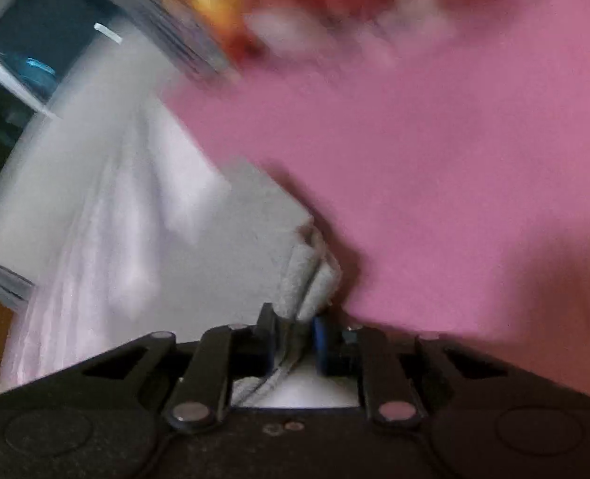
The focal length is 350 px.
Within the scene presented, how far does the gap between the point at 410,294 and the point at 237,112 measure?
38.3 centimetres

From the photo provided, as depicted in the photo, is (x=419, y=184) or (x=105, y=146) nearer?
(x=419, y=184)

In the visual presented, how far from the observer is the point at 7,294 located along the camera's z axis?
162.6 centimetres

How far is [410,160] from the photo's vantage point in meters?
0.180

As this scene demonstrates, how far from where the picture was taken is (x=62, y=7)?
134.4 cm

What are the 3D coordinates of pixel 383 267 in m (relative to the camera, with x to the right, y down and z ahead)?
(0.040, 0.013, 0.153)

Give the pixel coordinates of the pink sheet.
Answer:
[469,168]

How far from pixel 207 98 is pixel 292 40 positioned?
0.336 m

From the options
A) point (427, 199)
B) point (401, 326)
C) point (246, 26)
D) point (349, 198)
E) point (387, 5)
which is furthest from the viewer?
point (246, 26)

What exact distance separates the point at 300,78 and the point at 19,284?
226.2 cm

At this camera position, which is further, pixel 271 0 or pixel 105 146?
pixel 105 146

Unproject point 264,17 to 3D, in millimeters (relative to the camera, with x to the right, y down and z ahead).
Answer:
(-37, -258, 345)

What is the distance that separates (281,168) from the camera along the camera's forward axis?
270 mm

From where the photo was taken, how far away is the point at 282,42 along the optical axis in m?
0.379

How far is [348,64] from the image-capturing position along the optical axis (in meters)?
0.312

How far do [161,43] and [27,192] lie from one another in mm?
1212

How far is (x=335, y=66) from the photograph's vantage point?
33.1 centimetres

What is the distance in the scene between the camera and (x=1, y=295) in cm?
161.4
